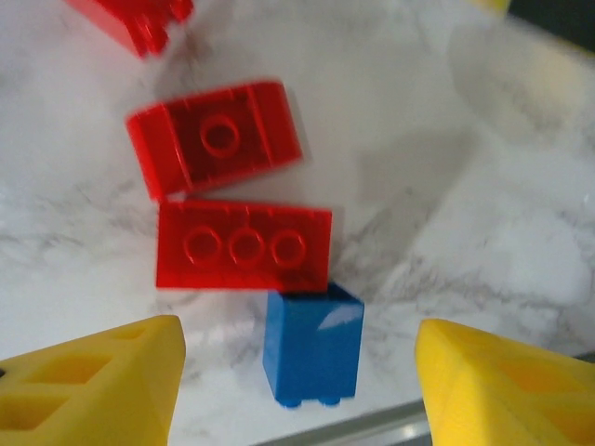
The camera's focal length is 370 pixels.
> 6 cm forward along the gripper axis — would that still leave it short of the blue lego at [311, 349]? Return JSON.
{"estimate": false}
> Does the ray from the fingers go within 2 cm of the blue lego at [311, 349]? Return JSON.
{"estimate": false}
